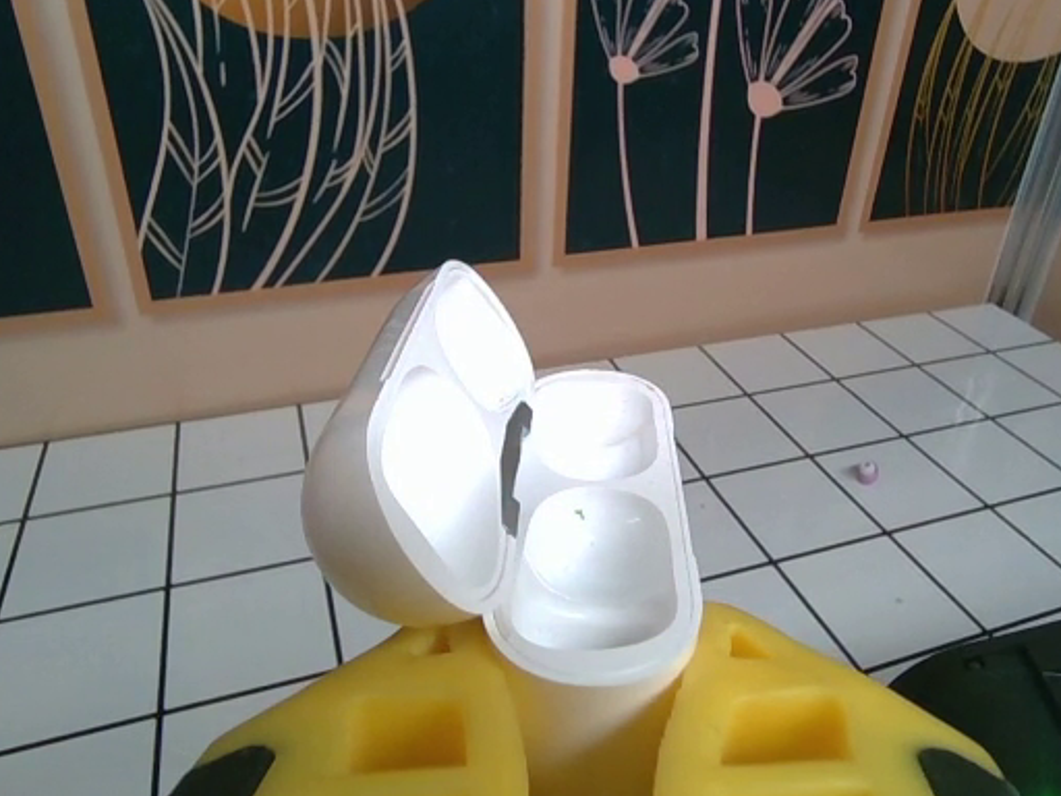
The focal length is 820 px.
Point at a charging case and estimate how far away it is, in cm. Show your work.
Pixel: (475, 488)
Edges: (370, 351), (674, 682)
Size in pixels = √((674 − 370)² + (682 − 351)²) = 449 px
True size ≈ 4.5 cm
Distance from the camera = focal length × true size / size in pixels = 820 × 4.5 / 449 = 8.2 cm
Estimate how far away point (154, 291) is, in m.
0.643
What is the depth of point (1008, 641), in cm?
18.3
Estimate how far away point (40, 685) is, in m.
0.467
